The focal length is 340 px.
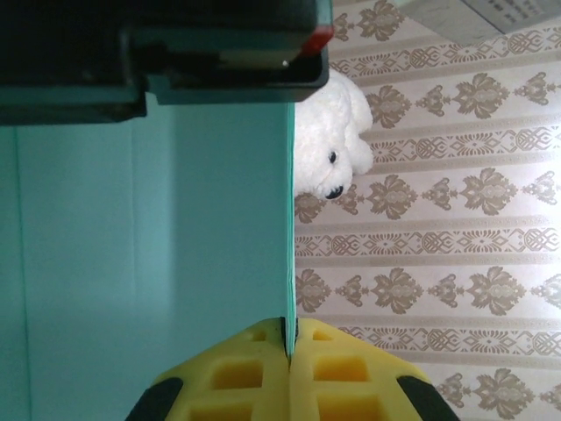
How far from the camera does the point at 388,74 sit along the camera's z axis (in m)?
0.535

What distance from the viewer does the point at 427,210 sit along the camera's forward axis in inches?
20.09

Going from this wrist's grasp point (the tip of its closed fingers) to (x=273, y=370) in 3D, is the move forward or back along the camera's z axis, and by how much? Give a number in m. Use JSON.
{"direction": "back", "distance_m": 0.027}

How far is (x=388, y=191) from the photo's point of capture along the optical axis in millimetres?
525

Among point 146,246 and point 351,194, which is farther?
point 351,194

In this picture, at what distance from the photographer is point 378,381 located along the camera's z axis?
6.2cm

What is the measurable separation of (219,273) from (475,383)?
0.497 m

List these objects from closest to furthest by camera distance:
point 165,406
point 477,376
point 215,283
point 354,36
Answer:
point 165,406, point 215,283, point 477,376, point 354,36

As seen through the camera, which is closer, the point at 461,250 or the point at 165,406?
the point at 165,406

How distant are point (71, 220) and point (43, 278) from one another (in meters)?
0.029

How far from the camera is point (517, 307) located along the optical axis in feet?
1.554

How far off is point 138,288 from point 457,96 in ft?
1.716

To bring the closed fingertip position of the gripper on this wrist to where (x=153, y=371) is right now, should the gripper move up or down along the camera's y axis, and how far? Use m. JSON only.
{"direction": "down", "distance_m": 0.041}

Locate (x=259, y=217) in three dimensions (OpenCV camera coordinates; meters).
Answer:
(-0.010, 0.003, 0.146)

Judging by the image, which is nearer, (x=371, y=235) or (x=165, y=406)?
(x=165, y=406)

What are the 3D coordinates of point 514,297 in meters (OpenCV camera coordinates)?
(0.326, 0.123, 0.475)

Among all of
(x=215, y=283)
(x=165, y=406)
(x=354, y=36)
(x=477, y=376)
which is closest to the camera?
(x=165, y=406)

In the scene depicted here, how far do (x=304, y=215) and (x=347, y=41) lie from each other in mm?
291

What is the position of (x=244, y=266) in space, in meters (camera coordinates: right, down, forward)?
(-0.017, 0.024, 0.149)

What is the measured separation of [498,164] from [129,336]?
521 millimetres

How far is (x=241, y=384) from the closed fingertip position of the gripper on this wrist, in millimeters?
24

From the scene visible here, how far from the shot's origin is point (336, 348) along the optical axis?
2.92 inches

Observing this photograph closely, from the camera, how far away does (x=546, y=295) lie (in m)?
0.466

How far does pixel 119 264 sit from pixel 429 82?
1.706 ft

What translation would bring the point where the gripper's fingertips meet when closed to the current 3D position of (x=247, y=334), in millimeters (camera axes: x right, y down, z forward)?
(-10, -6, -11)

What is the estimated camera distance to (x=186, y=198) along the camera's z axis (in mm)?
150

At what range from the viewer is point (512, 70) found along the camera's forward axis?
1.618 feet
